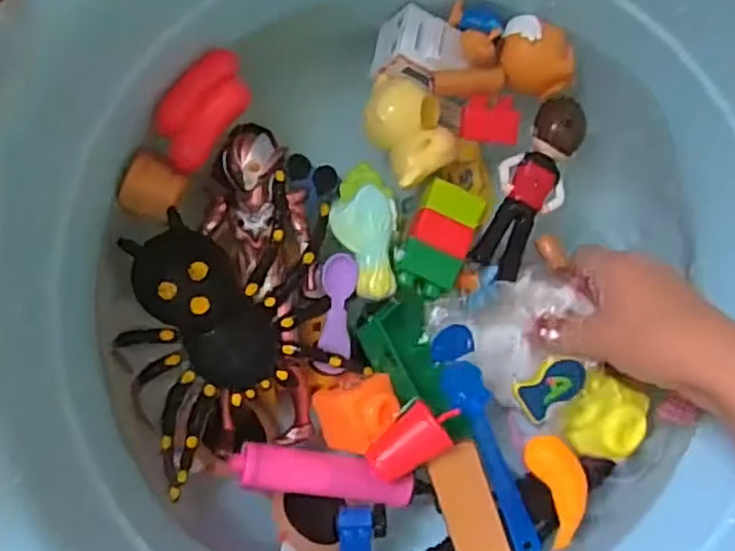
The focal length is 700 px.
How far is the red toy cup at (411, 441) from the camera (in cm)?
38.1
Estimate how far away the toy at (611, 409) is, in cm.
40.5
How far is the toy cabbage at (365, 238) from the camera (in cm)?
40.1
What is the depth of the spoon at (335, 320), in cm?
39.1
